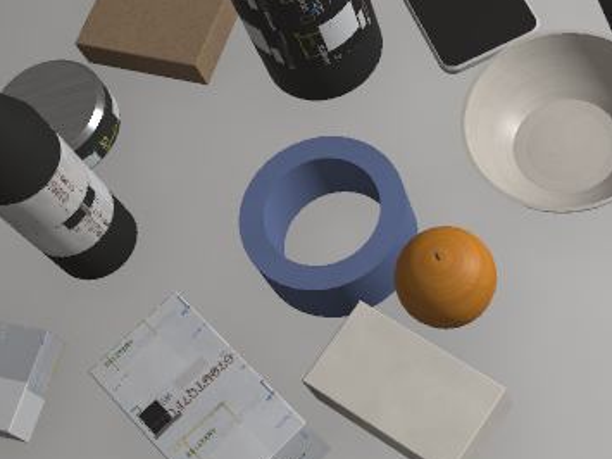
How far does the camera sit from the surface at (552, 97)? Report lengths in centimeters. 73.1 cm
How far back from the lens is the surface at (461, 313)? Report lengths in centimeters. 64.6 cm
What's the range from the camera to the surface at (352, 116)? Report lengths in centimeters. 77.3 cm
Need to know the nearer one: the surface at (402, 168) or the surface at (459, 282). The surface at (459, 282)
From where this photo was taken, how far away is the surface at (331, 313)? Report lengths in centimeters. 70.3 cm
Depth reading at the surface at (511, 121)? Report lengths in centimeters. 72.9 cm
